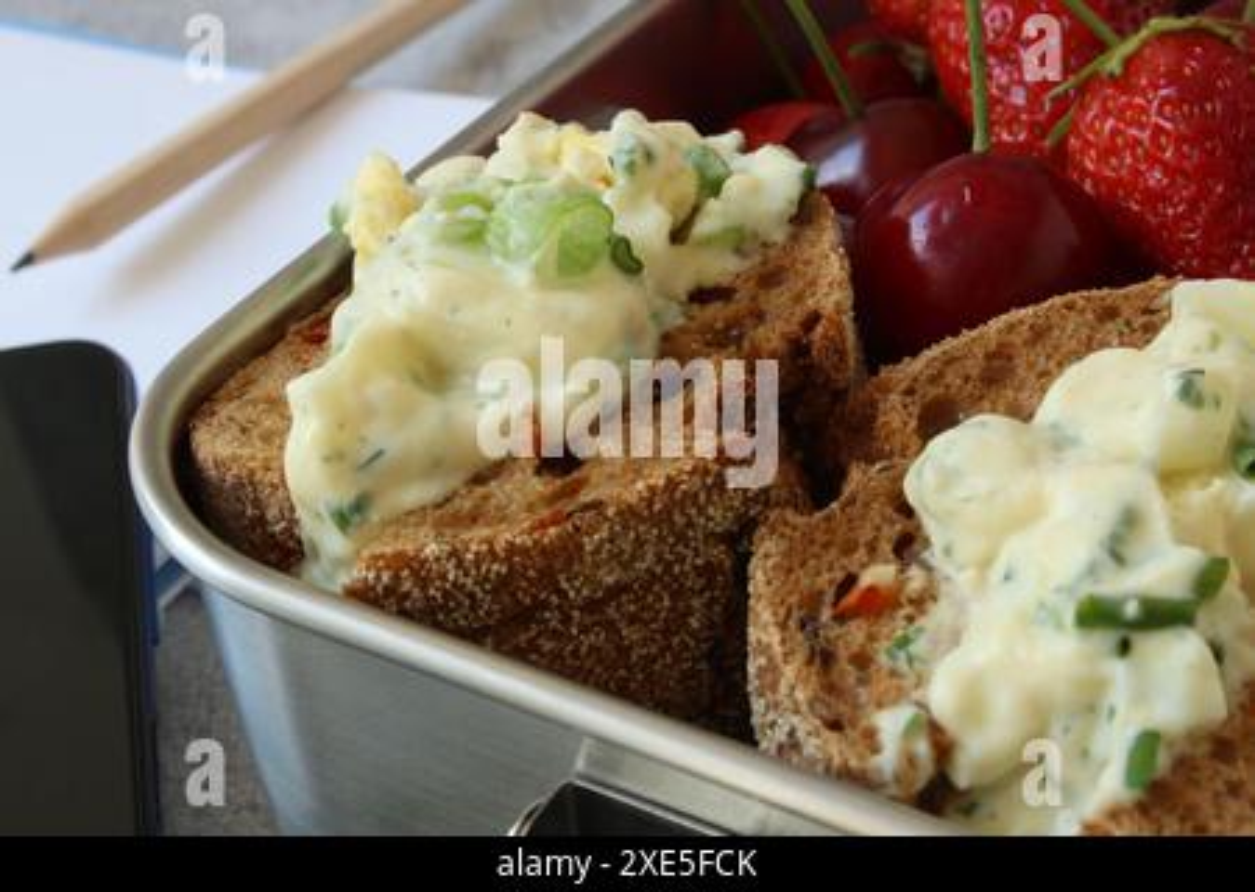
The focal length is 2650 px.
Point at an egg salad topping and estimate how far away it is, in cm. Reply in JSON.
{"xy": [508, 296], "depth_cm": 26.2}
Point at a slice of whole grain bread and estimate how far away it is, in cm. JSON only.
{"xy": [570, 525], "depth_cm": 25.4}
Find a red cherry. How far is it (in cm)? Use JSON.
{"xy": [971, 249], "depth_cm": 29.0}
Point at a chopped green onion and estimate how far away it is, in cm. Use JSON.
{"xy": [1133, 611], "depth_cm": 23.3}
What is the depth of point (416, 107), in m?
0.416
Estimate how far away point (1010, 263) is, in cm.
29.0
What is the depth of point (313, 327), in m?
0.291
